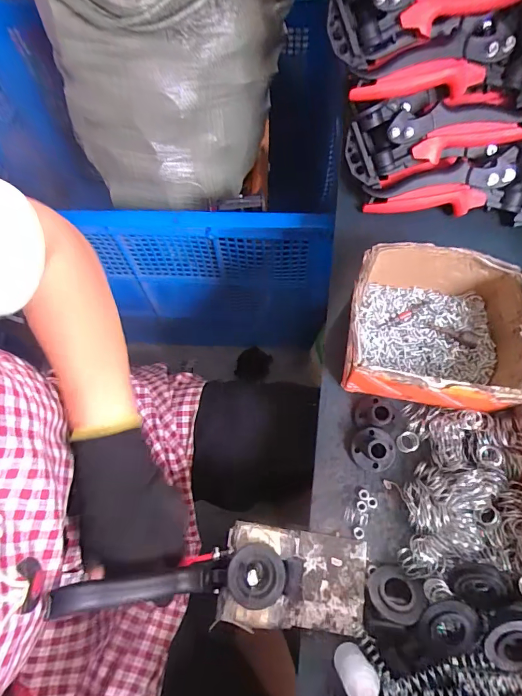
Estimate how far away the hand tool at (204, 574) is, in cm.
32.1
